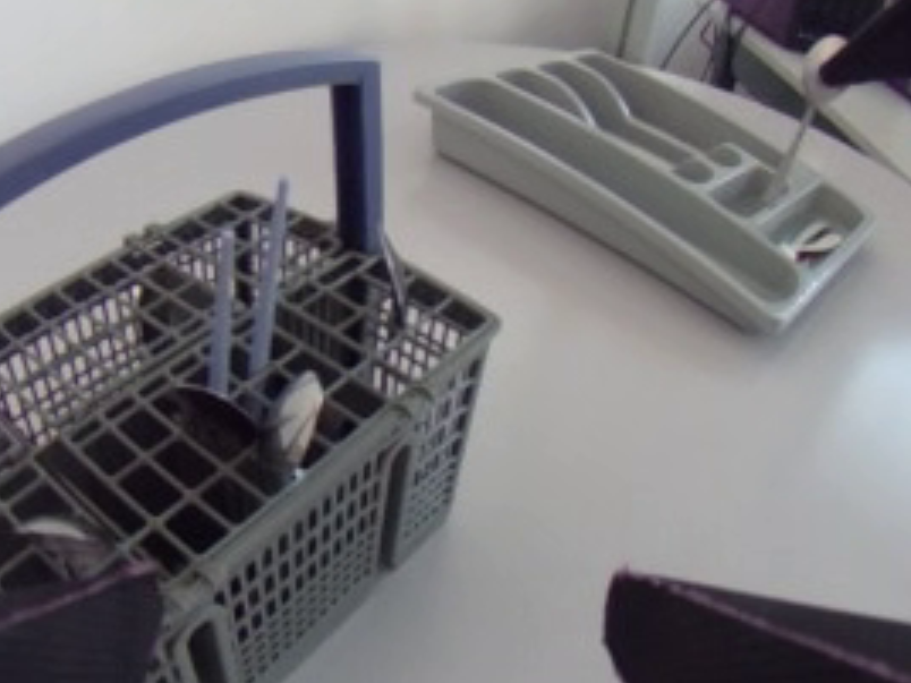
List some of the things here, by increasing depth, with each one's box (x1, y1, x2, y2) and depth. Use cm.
metal spoon: [17, 516, 119, 581], 19.6 cm
metal spoon: [262, 370, 326, 486], 21.9 cm
gray cutlery tray: [418, 54, 874, 333], 59.7 cm

